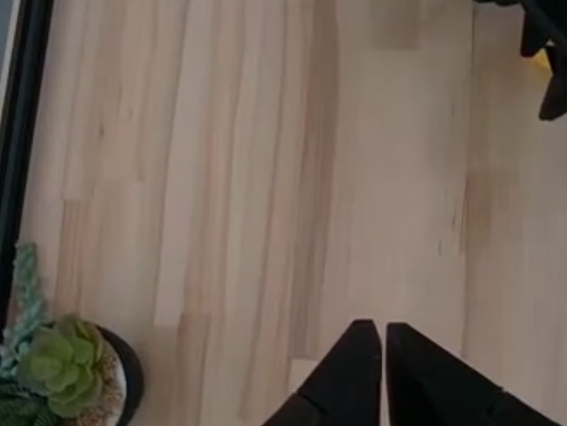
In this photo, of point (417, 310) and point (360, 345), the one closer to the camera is point (360, 345).
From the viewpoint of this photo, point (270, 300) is 18.2 inches away.
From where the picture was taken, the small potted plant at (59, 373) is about 15.6 inches away.
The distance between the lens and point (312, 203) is 18.6 inches.
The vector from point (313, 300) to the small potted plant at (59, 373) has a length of 7.7 inches.
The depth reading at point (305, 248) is 18.3 inches.
